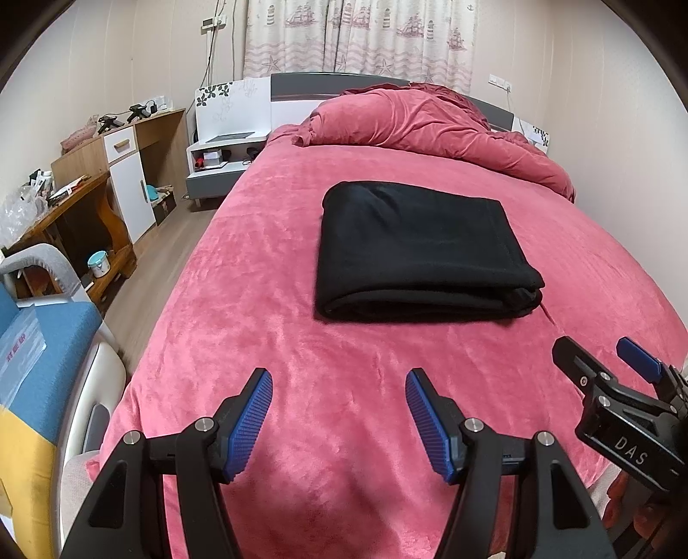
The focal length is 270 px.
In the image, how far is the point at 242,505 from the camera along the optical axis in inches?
5.65

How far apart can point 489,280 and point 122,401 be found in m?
0.422

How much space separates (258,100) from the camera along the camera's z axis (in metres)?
1.314

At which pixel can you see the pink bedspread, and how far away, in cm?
[266, 327], 27.5 cm

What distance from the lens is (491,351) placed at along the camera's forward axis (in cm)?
26.9

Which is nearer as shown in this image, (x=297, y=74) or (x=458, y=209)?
(x=458, y=209)

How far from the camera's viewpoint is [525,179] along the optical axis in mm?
995

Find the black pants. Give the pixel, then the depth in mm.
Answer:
[412,253], 268 mm

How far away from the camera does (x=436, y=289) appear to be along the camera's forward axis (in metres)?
0.257

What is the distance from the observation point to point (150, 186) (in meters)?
1.308

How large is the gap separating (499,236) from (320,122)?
92.0 cm

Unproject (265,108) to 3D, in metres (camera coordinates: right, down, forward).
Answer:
(-0.483, -1.252, 1.356)

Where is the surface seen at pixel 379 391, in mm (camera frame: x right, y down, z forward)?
(38, 88, 234)

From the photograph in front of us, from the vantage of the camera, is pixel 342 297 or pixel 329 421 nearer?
pixel 329 421

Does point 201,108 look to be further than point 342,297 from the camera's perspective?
Yes

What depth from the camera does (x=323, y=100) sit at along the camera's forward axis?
1.355 m

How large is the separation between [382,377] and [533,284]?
0.213m

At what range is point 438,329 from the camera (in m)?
0.289

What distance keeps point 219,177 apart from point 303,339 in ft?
4.794
